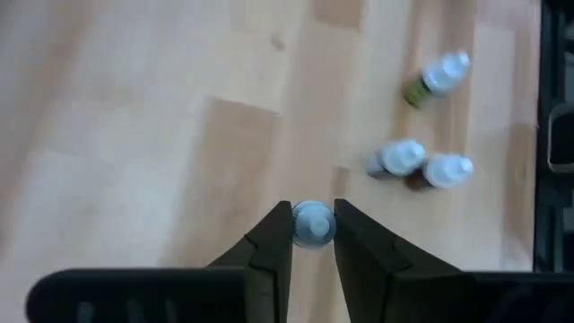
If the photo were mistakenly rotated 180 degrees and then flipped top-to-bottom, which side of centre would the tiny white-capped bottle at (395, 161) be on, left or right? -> left
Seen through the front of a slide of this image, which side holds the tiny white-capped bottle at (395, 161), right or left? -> right
